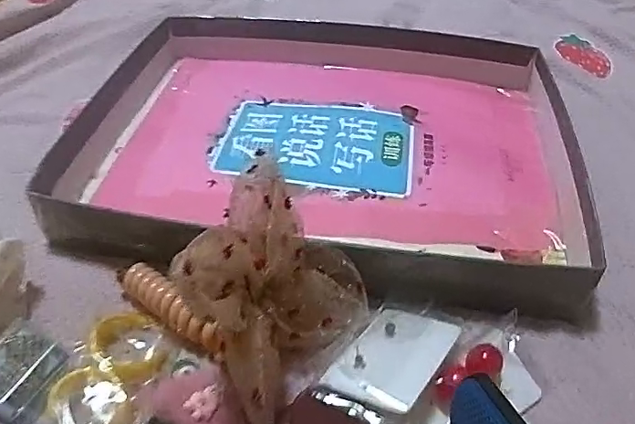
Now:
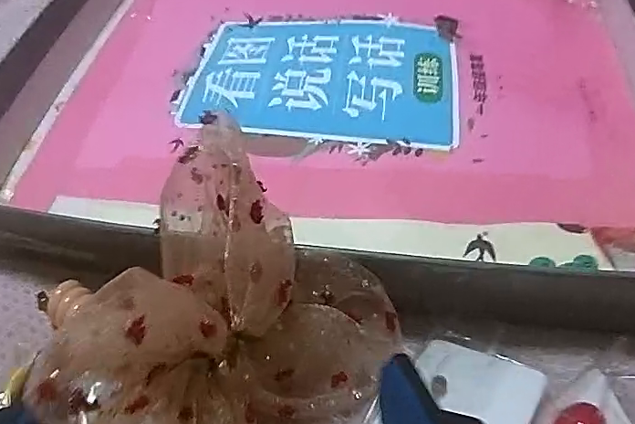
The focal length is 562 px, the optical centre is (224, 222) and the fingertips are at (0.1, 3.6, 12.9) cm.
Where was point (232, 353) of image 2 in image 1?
[262, 298]
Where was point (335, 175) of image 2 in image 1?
[324, 209]
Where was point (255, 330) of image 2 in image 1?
[278, 276]
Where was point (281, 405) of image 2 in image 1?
[290, 332]
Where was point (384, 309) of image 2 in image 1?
[356, 280]
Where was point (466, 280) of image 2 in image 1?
[410, 264]
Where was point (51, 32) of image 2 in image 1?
[115, 93]
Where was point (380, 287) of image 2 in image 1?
[354, 267]
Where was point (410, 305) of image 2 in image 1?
[372, 285]
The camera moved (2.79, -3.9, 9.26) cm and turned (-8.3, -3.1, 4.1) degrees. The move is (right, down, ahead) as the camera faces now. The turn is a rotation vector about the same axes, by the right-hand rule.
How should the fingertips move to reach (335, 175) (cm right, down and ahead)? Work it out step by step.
In image 1: (324, 209)
Lens distortion: small
Corrected for the turn = (324, 209) rotated by (8.3, 3.1, -4.1) degrees = (353, 118)
Disparity in y = 118 - 175 = -57 px
Pixels from centre = 118 - 222 = -104 px
Depth = (focal length × move down - pixels from centre × move ahead) / disparity = (562 × (-3.9) - (-104) × 9.26) / (-57) = (-2191.8 - (-963.04)) / (-57) = -1228.76 / (-57) = 21.6 cm
Right of the camera = (x - centre x) × depth / focal length = (335 - 224) × 21.6 / 562 = 4.3 cm
Down from the camera = (y - centre y) × depth / focal length = (175 - 222) × 21.6 / 562 = -1.8 cm
From the fingertips = (right, down, depth) - fingertips = (4.3, -1.8, 21.6) - (0.1, 3.6, 12.9) = (4.2, -5.4, 8.7) cm
Is that point where the fingertips would close? no
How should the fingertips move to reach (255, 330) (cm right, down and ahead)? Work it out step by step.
In image 1: (278, 276)
Lens distortion: small
Corrected for the turn = (278, 276) rotated by (8.3, 3.1, -4.1) degrees = (310, 189)
Disparity in y = 189 - 330 = -141 px
Pixels from centre = 189 - 222 = -33 px
Depth = (focal length × move down - pixels from centre × move ahead) / disparity = (562 × (-3.9) - (-33) × 9.26) / (-141) = (-2191.8 - (-305.58)) / (-141) = -1886.22 / (-141) = 13.4 cm
Right of the camera = (x - centre x) × depth / focal length = (255 - 224) × 13.4 / 562 = 0.7 cm
Down from the camera = (y - centre y) × depth / focal length = (330 - 222) × 13.4 / 562 = 2.6 cm
From the fingertips = (right, down, depth) - fingertips = (0.7, 2.6, 13.4) - (0.1, 3.6, 12.9) = (0.6, -1.0, 0.5) cm
Is that point where the fingertips would close? maybe
